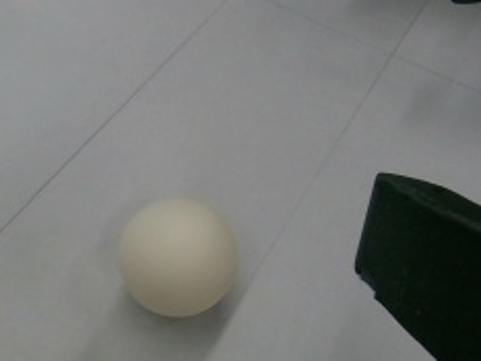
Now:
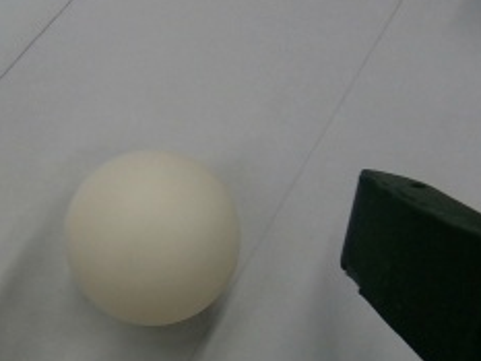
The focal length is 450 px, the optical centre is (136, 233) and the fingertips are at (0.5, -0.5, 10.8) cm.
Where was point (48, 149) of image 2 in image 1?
[104, 204]
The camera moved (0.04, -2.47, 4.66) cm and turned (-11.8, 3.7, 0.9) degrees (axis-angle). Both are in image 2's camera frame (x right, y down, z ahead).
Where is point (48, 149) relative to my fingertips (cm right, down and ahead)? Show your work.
Same point in image 1: (104, 204)
Lens distortion: small
Without the rotation = (104, 204) rotated by (11.8, -3.7, -0.9) degrees = (72, 109)
Parallax in y = 109 − 149 = -40 px
Pixels from centre = 109 − 233 = -124 px
Depth = (focal length × move down − pixels from centre × move ahead) ÷ parallax = (450 × (-2.47) − (-124) × 4.66) ÷ (-40) = (-1111.5 − (-577.84)) ÷ (-40) = -533.66 ÷ (-40) = 13.3 cm
Right of the camera = (x − centre x) × depth ÷ focal length = (48 − 136) × 13.3 ÷ 450 = -2.6 cm
Down from the camera = (y − centre y) × depth ÷ focal length = (149 − 233) × 13.3 ÷ 450 = -2.5 cm
Offset = (right, down, depth) − fingertips = (-2.6, -2.5, 13.3) − (0.5, -0.5, 10.8) = (-3.1, -2.0, 2.5) cm
Is that point where the fingertips would close? no
